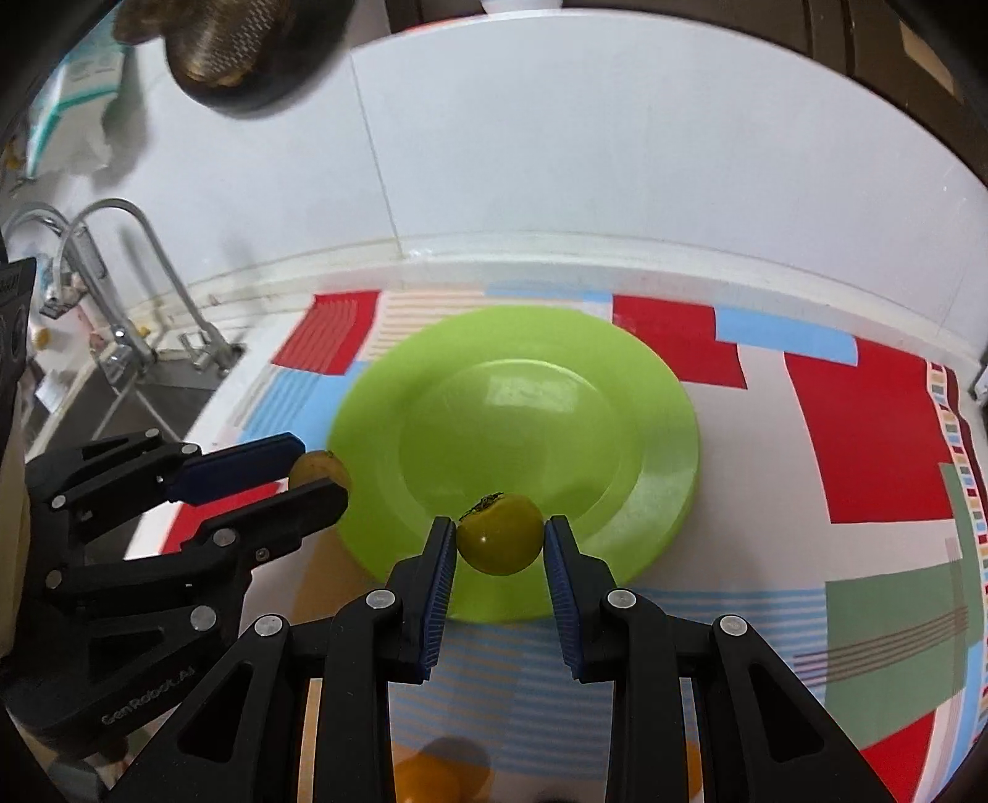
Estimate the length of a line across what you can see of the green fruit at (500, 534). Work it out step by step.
Physical size ≈ 2.7 cm
Opposite edges: (500, 493), (500, 575)
Apparent size = 575 - 493 = 82 px
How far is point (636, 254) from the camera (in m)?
0.27
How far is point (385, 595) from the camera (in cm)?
7.8
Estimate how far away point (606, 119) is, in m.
0.19
